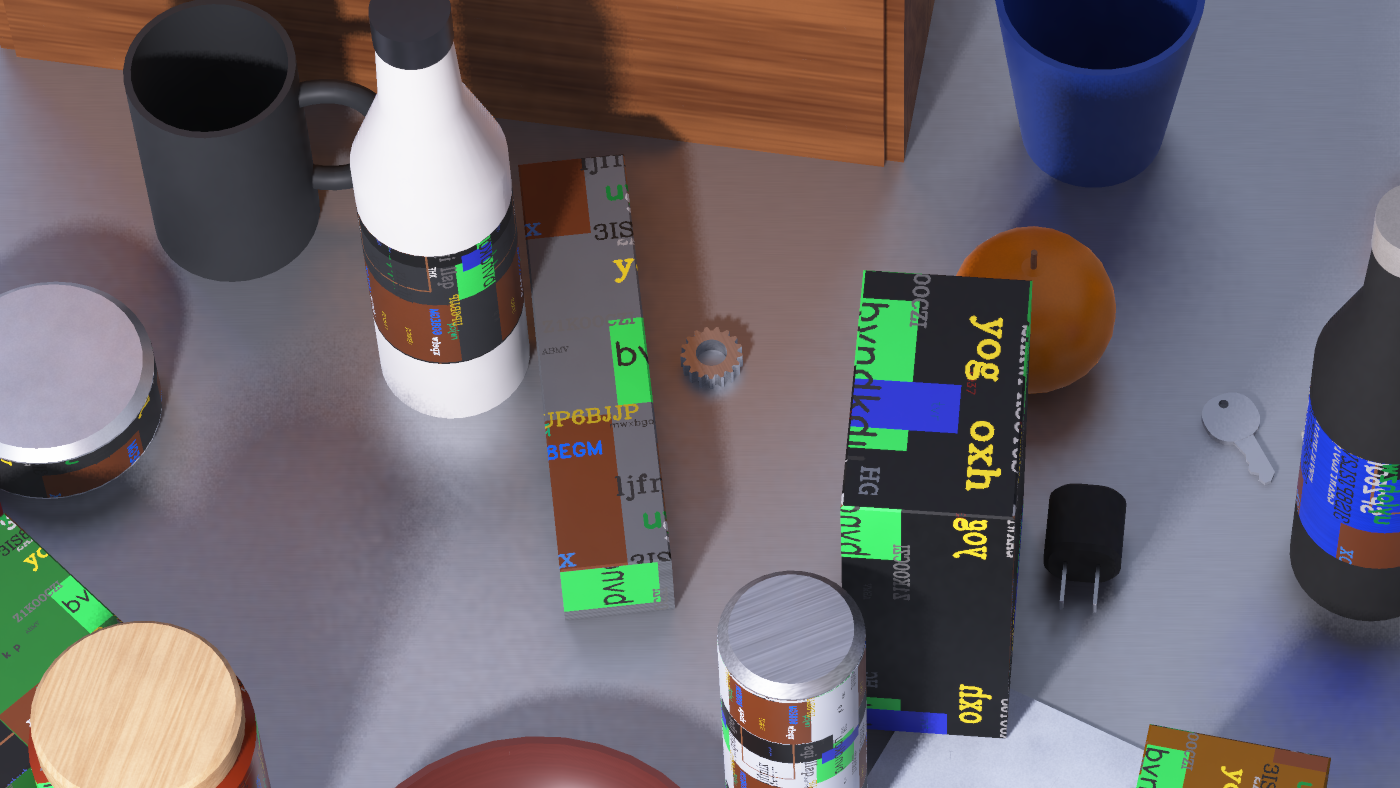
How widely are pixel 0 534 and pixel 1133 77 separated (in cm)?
47.4

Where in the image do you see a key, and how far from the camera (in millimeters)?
(1238, 430), 2028 millimeters

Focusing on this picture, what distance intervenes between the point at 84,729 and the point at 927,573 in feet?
1.008

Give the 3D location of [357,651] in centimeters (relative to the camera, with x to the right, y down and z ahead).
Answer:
(-13.2, 10.0, 199.0)

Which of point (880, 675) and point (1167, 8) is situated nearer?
point (880, 675)

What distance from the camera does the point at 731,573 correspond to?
2004 millimetres

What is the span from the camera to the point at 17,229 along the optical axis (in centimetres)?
210.2

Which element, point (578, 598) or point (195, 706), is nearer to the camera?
point (195, 706)

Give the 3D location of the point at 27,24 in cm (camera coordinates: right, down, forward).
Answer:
(-27.8, -15.3, 212.8)

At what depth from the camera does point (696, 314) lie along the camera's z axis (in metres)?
2.069

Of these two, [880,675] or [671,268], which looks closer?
[880,675]

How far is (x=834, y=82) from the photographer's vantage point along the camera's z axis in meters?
2.061

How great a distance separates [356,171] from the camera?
1.938 meters

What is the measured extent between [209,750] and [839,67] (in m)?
0.419

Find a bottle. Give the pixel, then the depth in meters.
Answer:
[437,222], 1.930 meters

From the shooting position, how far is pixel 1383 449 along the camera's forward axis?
187.8 centimetres

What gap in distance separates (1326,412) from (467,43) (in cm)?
40.8

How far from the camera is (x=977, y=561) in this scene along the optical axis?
6.064 feet

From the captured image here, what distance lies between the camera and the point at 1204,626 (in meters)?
1.984
